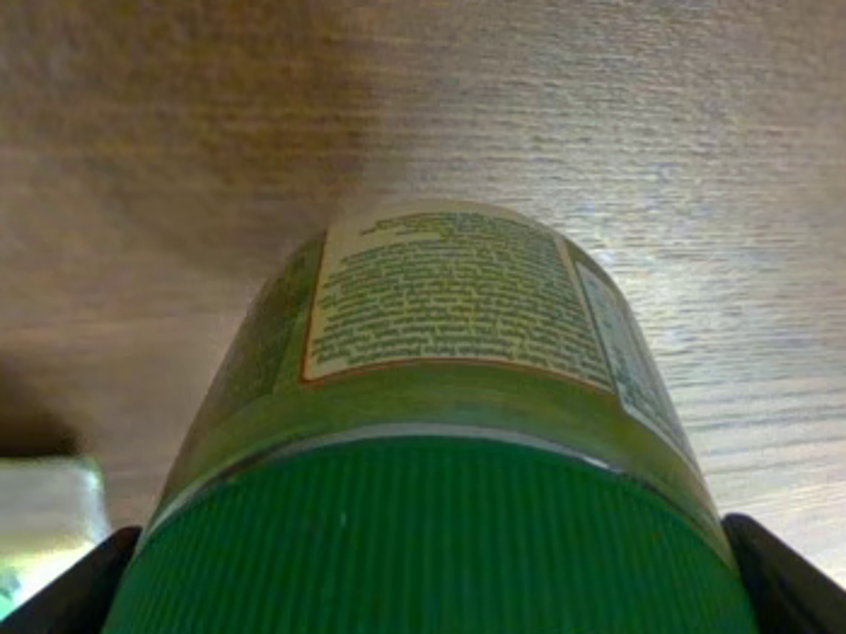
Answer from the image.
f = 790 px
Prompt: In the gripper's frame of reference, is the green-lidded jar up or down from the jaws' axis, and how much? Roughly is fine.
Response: 0.03 m up

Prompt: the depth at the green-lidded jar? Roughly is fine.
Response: about 0.06 m

